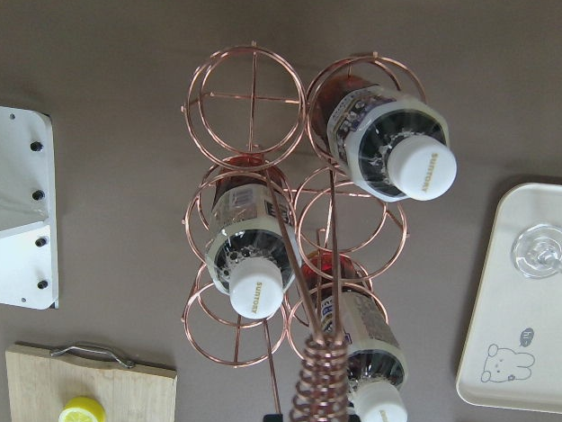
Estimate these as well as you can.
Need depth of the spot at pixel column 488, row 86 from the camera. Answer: 44.5 cm
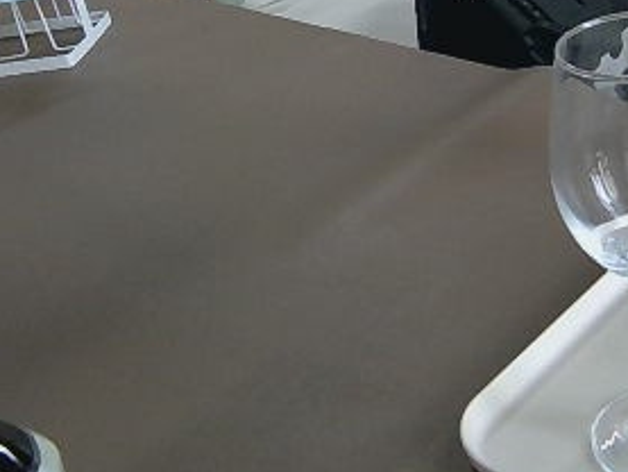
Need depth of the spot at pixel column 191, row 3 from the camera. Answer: 119.5 cm
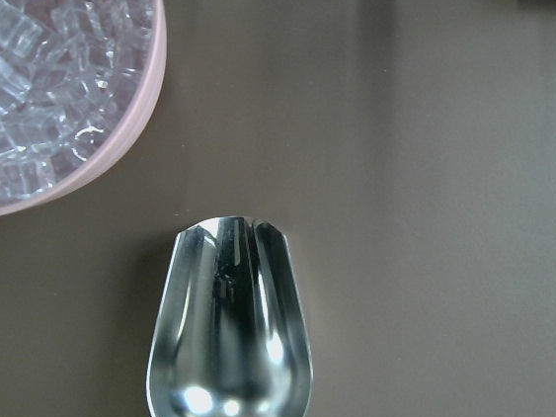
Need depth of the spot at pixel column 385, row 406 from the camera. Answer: 29.8 cm
